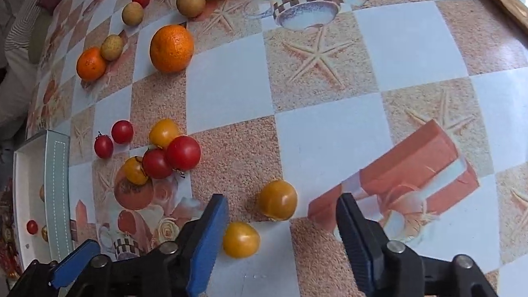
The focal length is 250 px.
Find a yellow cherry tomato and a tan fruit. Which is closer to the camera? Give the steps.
Yellow cherry tomato: pixel (277, 199), depth ~ 12.5 cm
Tan fruit: pixel (111, 48), depth ~ 19.4 cm
Compare the depths: 12.5 < 19.4
Answer: yellow cherry tomato
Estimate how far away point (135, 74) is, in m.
0.20
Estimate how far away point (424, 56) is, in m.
0.13
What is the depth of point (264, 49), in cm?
16.3
